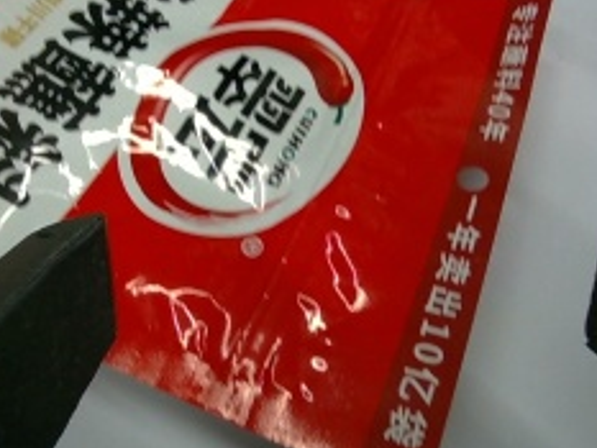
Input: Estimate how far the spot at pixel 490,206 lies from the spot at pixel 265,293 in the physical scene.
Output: Roughly 0.060 m.
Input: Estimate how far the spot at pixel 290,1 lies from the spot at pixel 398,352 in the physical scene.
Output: Roughly 0.126 m.
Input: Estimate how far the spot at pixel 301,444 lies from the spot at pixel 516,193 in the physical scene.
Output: Roughly 0.098 m.
